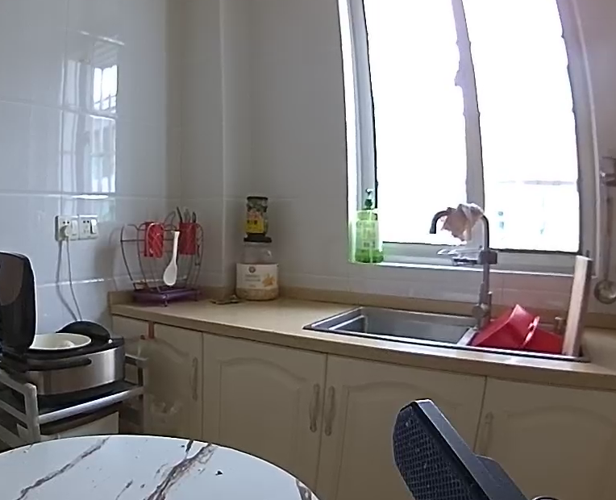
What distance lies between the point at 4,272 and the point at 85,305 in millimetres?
484

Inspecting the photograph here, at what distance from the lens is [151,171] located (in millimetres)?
1901

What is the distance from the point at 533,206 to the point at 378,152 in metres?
0.655

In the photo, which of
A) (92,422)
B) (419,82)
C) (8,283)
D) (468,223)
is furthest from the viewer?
(419,82)

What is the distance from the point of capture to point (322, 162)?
194.8 cm

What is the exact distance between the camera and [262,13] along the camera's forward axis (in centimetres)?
204.9

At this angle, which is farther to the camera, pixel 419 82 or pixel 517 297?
pixel 419 82

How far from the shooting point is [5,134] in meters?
1.323

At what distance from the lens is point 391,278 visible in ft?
6.013

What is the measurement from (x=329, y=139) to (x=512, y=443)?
4.254ft

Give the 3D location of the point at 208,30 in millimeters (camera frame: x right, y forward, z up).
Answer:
(-384, 1951, 942)

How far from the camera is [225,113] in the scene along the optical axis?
1939 mm

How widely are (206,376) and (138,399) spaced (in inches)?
9.11

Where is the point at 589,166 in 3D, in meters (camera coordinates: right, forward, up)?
(1.042, 1.580, 0.294)

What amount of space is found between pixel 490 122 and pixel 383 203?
21.21 inches

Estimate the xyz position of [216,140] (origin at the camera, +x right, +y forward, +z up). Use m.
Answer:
(-0.357, 1.941, 0.440)

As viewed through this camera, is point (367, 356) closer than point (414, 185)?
Yes

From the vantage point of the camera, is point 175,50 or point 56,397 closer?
point 56,397

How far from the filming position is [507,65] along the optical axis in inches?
68.46

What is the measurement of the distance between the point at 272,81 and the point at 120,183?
778 mm

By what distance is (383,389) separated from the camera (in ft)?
4.090

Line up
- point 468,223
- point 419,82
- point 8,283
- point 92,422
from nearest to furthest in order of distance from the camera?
point 8,283 → point 92,422 → point 468,223 → point 419,82

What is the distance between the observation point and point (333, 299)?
75.75 inches
